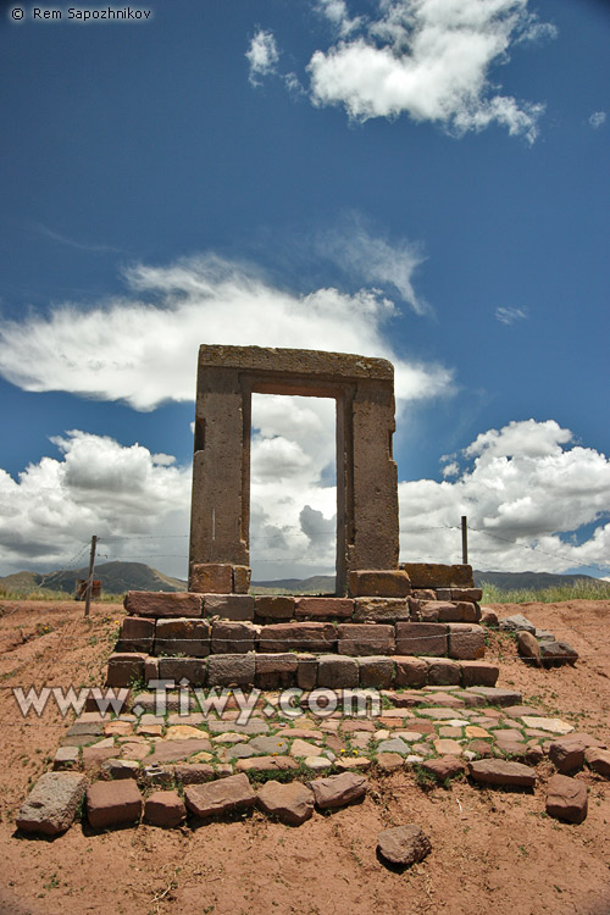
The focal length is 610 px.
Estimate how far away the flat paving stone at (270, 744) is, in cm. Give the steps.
Edge pixels: (248, 745), (287, 744)
Actual size ≈ 31.4 cm
Size in the image = √((287 − 248)² + (745 − 744)²) = 39 px
Distance from the camera = focal length × actual size / size in the image = 610 × 31.4 / 39 = 491.1 cm
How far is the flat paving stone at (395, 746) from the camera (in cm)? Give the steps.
Edge pixels: (378, 744), (410, 749)
Actual size ≈ 26.1 cm
Size in the image = √((410 − 378)² + (749 − 744)²) = 32 px
Distance from the camera = focal length × actual size / size in the image = 610 × 26.1 / 32 = 497.5 cm
